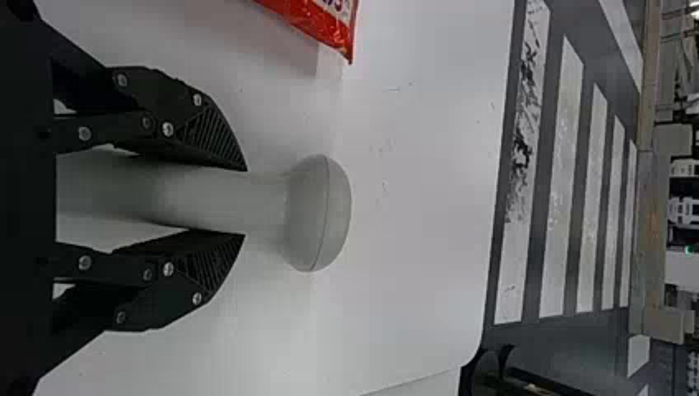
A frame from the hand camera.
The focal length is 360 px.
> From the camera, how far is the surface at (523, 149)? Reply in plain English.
Along the camera's viewing axis, the surface at (523, 149) is 2361 millimeters out.
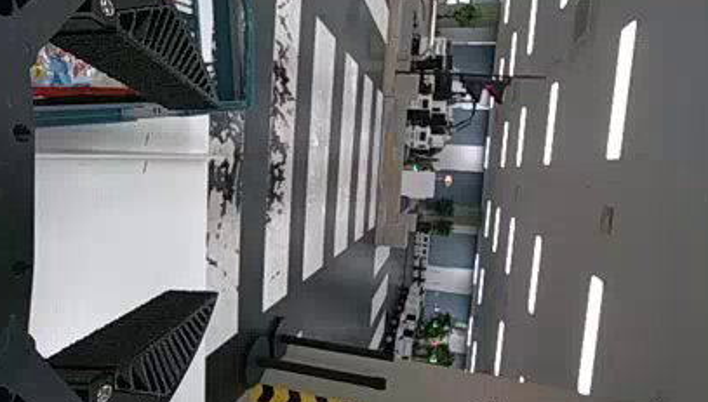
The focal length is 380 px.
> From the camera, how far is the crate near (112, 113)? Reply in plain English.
Along the camera's viewing axis, the crate near (112, 113) is 280 millimeters out.
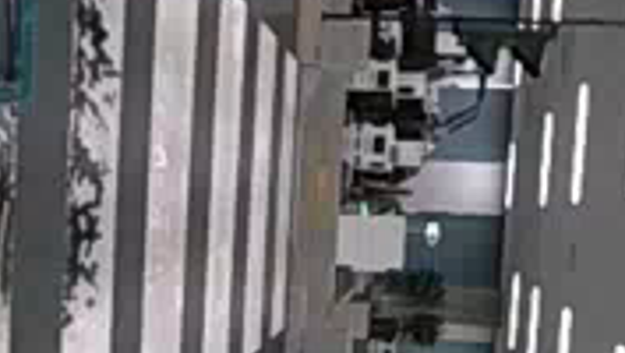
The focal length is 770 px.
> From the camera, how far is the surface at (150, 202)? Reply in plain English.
Along the camera's viewing axis, the surface at (150, 202) is 3183 millimeters out.
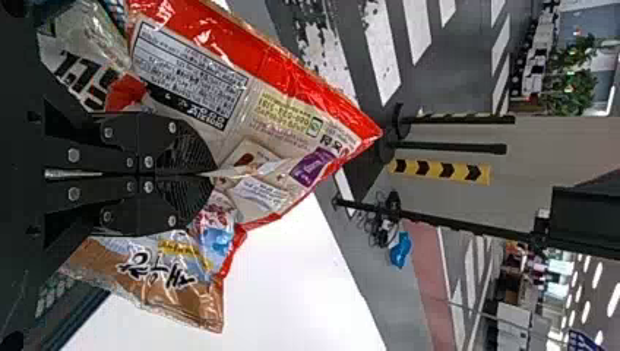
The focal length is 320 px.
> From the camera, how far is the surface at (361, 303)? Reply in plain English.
Along the camera's viewing axis, the surface at (361, 303) is 953 millimeters out.
